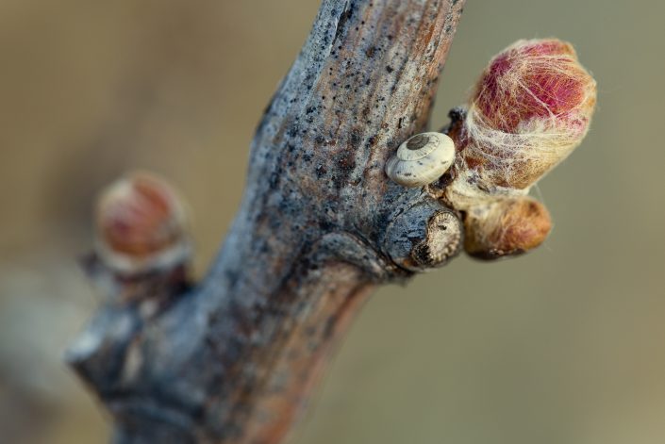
Operator: The small bud at (523, 118) width? Answer in mm. A rough figure will do.
Robot: 6
Operator: Estimate the camera's range to the knot on branch at (423, 237). Answer in mm. A rough figure will do.
Robot: 54
Operator: Where along the depth axis is the small bud at (523, 118), counting from the camera? Answer in mm. A rough figure will do.
Robot: 53
Operator: how long is the small bud at (523, 118)
Answer in mm. A rough figure will do.
Robot: 11
